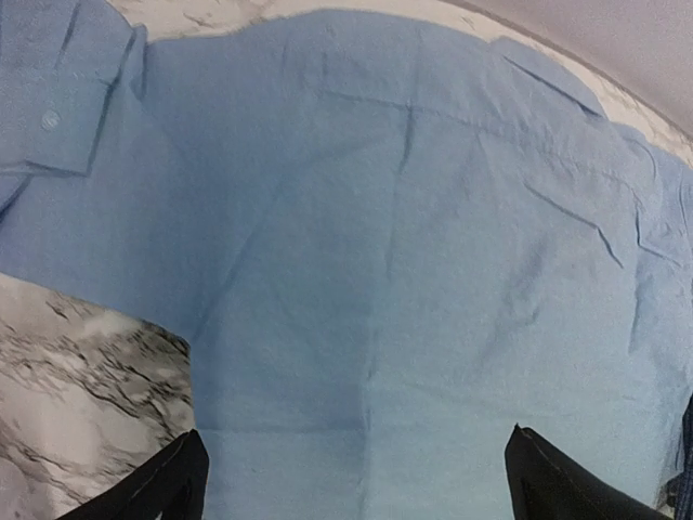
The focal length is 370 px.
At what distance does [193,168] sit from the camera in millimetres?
184

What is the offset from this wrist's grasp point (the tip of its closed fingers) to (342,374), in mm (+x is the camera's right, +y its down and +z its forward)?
(-7, 5, 99)

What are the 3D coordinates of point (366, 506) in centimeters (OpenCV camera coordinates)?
(0.8, 14.5, 19.0)

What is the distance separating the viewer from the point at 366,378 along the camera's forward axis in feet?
0.640

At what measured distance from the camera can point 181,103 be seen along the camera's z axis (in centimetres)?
18.9

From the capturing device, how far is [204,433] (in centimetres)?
17.3

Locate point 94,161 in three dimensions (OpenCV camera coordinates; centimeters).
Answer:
(-15.2, -6.2, 17.1)

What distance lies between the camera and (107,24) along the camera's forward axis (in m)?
0.180

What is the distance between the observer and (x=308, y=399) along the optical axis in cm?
18.6

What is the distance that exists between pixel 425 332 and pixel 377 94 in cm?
15.0

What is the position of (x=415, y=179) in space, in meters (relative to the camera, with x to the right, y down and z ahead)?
(0.036, -0.051, 0.208)

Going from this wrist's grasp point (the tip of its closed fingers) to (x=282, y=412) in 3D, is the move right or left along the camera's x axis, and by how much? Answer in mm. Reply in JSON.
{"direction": "left", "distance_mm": 39}

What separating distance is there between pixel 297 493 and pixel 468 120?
0.251 metres

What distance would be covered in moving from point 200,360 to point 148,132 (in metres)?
0.134

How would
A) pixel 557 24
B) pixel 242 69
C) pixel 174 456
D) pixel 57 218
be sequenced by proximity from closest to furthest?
pixel 174 456 < pixel 57 218 < pixel 242 69 < pixel 557 24

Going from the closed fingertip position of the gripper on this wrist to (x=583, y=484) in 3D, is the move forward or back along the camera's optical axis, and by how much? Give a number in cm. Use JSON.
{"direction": "back", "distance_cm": 3.6}

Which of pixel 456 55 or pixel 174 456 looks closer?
pixel 174 456

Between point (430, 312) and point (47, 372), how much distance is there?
0.228 m

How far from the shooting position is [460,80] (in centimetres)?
22.3

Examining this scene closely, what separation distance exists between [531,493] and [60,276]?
235mm

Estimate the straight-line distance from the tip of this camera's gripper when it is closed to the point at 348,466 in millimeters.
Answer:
115

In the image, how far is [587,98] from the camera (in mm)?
274

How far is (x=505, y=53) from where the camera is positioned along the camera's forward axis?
0.254 m

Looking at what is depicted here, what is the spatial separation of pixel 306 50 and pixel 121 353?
0.222 meters

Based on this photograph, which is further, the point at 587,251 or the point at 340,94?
the point at 587,251

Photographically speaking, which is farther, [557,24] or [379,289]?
[557,24]

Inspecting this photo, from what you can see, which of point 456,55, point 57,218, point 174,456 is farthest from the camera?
point 456,55
